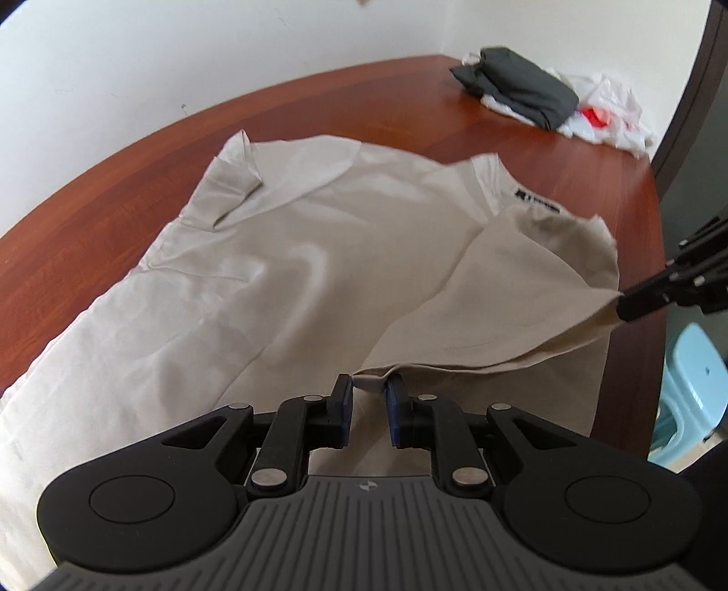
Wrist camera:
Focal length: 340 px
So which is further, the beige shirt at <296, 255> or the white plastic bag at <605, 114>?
the white plastic bag

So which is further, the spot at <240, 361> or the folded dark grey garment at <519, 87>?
the folded dark grey garment at <519, 87>

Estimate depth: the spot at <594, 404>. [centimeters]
20.4 centimeters

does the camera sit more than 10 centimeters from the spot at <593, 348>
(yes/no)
yes

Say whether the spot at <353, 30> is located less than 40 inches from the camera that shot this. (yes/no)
yes

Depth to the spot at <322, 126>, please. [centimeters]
41.8 centimeters

